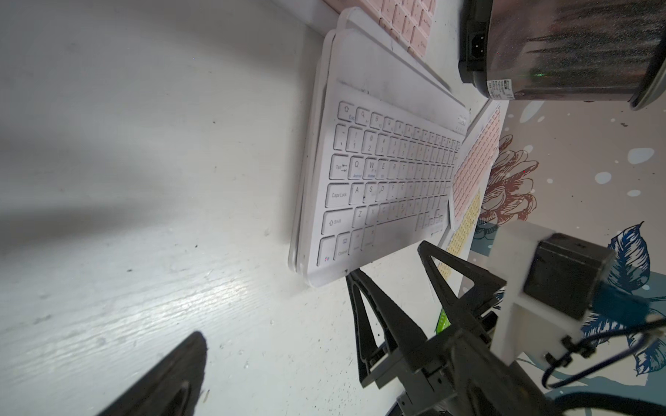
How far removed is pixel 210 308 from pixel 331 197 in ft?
0.32

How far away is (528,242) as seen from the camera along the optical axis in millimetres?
128

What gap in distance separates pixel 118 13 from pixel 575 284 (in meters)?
0.21

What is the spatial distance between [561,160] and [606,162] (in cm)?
6.9

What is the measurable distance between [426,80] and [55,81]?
239 mm

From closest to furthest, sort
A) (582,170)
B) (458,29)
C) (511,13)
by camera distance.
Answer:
(511,13), (458,29), (582,170)

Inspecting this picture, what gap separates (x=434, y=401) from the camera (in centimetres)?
13.4

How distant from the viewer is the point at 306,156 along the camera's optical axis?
165 millimetres

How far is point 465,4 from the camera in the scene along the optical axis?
0.976 feet

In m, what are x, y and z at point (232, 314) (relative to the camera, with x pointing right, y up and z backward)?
(-0.065, -0.064, -0.161)

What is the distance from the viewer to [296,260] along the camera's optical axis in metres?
0.17

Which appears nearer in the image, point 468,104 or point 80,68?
point 80,68

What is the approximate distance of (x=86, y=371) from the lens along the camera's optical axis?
111mm

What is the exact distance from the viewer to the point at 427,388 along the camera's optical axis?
13.4 centimetres

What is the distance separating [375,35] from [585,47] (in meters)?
0.23

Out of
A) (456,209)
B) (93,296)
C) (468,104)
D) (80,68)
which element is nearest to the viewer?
(80,68)

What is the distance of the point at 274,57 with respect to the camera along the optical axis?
0.14m

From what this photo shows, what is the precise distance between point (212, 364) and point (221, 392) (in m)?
0.03

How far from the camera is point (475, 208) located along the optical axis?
58.1 centimetres

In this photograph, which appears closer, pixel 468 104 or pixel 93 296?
pixel 93 296

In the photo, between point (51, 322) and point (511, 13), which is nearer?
point (51, 322)

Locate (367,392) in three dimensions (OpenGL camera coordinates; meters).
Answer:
(0.051, -0.256, -0.376)

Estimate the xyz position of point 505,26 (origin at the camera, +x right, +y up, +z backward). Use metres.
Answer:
(0.182, 0.181, -0.263)
